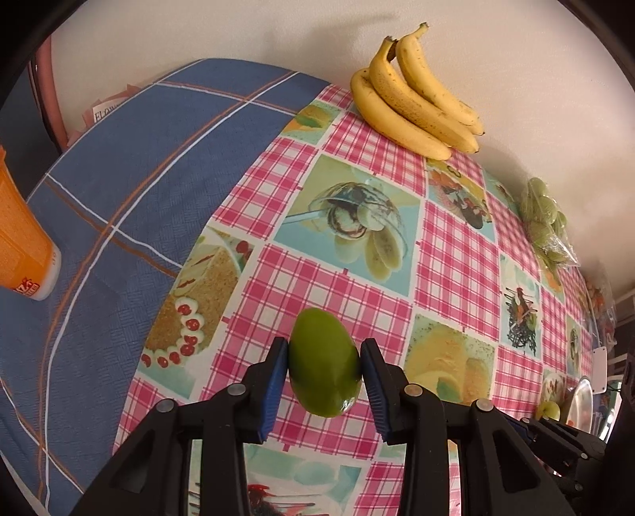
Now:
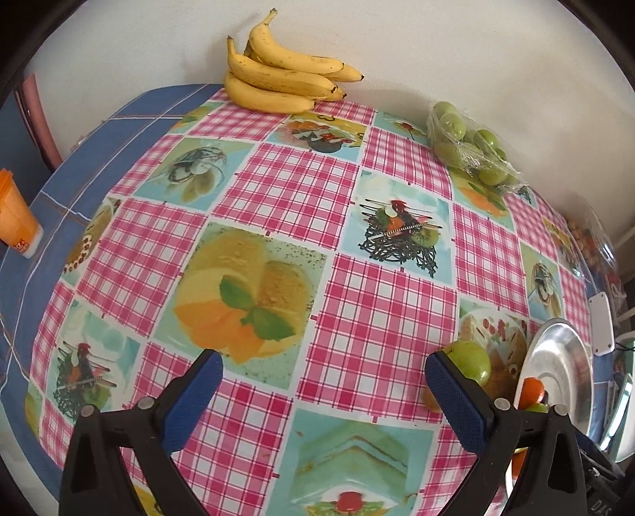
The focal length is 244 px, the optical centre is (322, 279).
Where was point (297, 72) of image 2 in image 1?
[447, 115]
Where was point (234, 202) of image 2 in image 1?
[429, 287]
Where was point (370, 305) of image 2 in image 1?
[512, 384]
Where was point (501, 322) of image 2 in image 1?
[556, 381]
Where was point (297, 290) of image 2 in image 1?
[483, 382]
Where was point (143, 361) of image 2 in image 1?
[366, 482]
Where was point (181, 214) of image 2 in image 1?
[379, 298]
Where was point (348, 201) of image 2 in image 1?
[499, 291]
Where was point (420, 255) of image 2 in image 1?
[530, 338]
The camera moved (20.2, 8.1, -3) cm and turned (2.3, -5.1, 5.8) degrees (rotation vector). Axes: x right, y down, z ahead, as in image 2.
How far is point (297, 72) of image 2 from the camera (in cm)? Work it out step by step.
Match in image 1: (447, 115)
Lens distortion: too large to triangulate
Estimated depth ≈ 26.1 cm
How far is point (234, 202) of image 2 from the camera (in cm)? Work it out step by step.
Match in image 1: (429, 287)
Lens distortion: too large to triangulate
Estimated depth ≈ 22.3 cm
